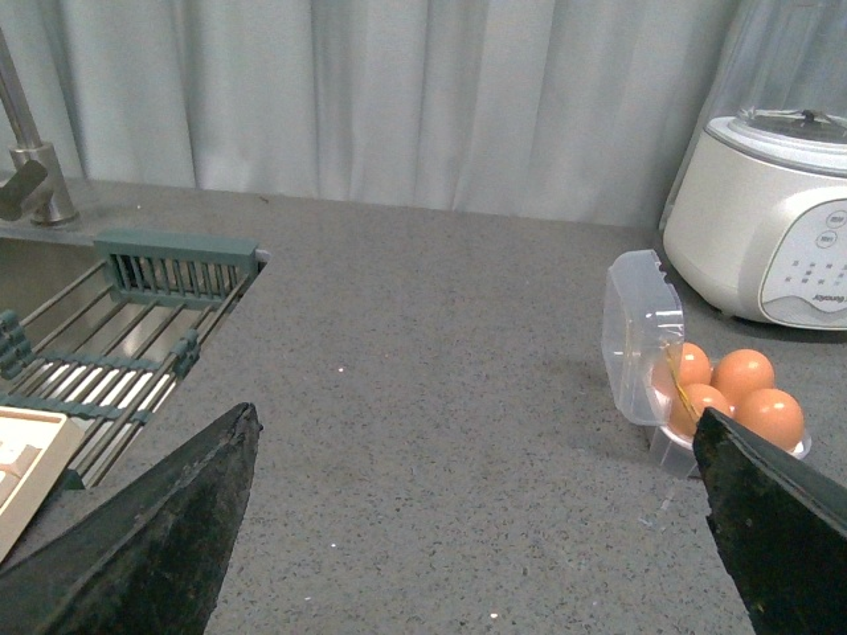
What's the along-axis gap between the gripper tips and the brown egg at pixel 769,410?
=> 19.2 cm
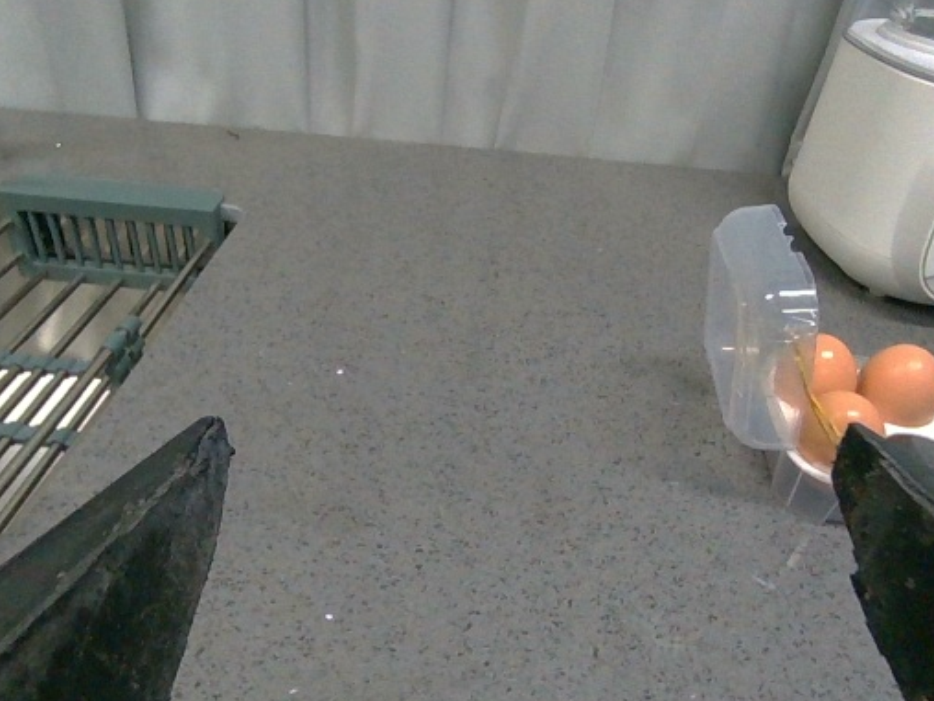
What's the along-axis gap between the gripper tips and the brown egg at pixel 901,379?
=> 23.2 cm
